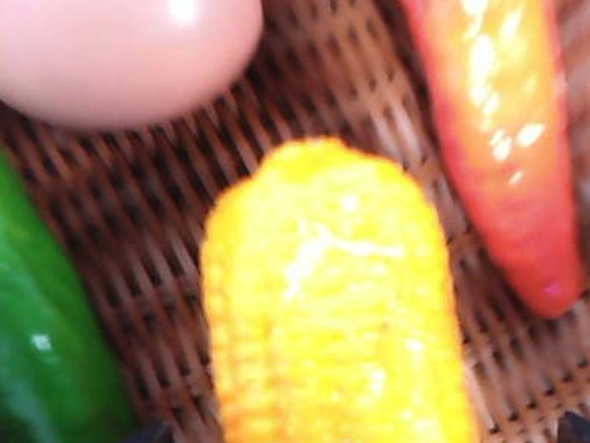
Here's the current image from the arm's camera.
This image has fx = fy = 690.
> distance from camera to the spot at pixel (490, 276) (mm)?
165 mm
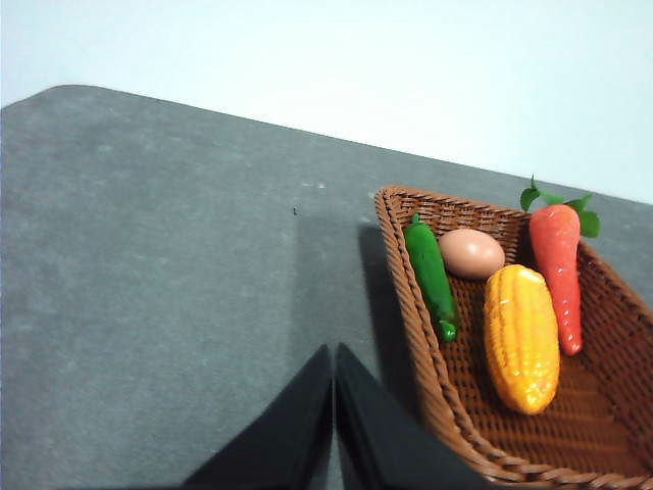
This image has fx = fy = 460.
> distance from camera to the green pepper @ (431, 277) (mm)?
358 mm
